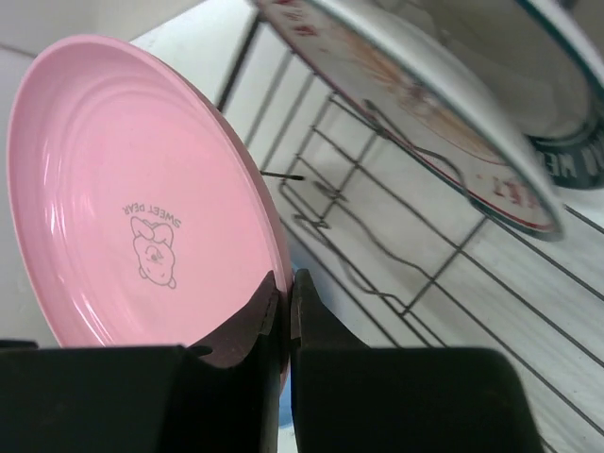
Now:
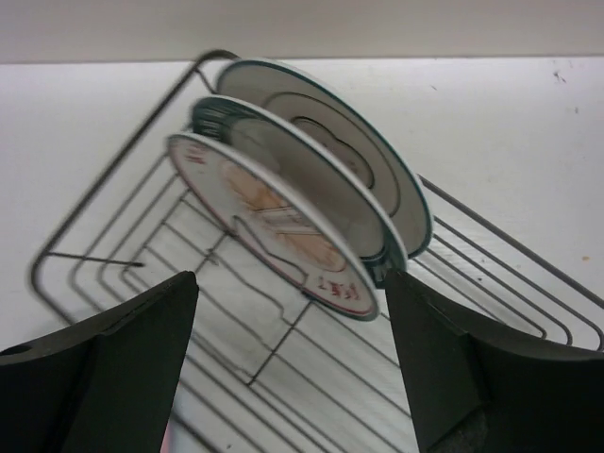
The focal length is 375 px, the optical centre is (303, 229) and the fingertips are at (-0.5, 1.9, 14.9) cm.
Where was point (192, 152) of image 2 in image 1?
[292, 18]
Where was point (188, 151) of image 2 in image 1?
[287, 17]
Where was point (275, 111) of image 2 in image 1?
out of view
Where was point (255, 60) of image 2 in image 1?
out of view
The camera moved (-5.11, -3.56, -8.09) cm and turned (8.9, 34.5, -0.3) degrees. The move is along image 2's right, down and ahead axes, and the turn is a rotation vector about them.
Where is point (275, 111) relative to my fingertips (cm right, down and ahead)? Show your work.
Match in image 1: out of view, so can't triangulate
Depth ≈ 24.5 cm
Right of the camera = (x − centre x) × depth ÷ focal length = (275 − 303) × 24.5 ÷ 375 = -1.8 cm
Down from the camera = (y − centre y) × depth ÷ focal length = (111 − 229) × 24.5 ÷ 375 = -7.7 cm
From the fingertips = (right, down, depth) − fingertips = (-1.8, -7.7, 24.5) − (-0.5, 1.9, 14.9) = (-1.3, -9.6, 9.6) cm
If I closed now, would that point be between the fingertips? no
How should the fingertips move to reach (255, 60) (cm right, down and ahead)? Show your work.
Match in image 1: out of view, so can't triangulate
Depth ≈ 21.3 cm
Right of the camera = (x − centre x) × depth ÷ focal length = (255 − 303) × 21.3 ÷ 375 = -2.7 cm
Down from the camera = (y − centre y) × depth ÷ focal length = (60 − 229) × 21.3 ÷ 375 = -9.6 cm
From the fingertips = (right, down, depth) − fingertips = (-2.7, -9.6, 21.3) − (-0.5, 1.9, 14.9) = (-2.2, -11.5, 6.4) cm
If I closed now, would that point be between the fingertips? no
